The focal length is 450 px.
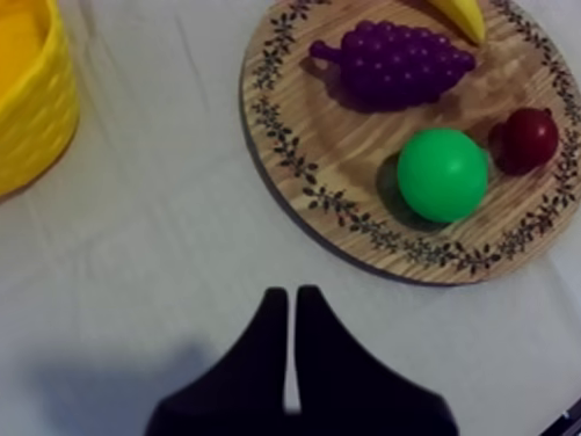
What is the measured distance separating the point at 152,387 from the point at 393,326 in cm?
18.5

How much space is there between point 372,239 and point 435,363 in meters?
0.106

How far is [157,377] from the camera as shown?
30.7 centimetres

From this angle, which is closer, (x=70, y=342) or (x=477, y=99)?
(x=70, y=342)

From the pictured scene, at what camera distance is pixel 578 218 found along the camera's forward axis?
343mm

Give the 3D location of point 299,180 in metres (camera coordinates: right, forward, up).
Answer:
(0.007, 0.338, 0.028)

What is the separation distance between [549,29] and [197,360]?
0.484 meters

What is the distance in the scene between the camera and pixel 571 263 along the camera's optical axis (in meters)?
0.332

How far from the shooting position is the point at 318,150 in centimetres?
34.9

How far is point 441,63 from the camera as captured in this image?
1.096 ft

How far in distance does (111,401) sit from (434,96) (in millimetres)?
362

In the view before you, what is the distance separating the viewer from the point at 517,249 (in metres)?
0.326

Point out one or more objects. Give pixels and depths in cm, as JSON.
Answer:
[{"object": "wooden board", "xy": [296, 174], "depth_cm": 33.9}, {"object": "yellow basket", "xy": [6, 129], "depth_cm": 25.0}]

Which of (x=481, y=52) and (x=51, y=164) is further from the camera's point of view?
(x=481, y=52)

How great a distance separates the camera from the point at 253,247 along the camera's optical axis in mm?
335

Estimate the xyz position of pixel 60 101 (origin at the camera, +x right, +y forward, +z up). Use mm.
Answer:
(-169, 292, 86)

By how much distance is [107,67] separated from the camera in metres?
0.379

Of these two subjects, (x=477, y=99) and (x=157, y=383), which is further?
(x=477, y=99)
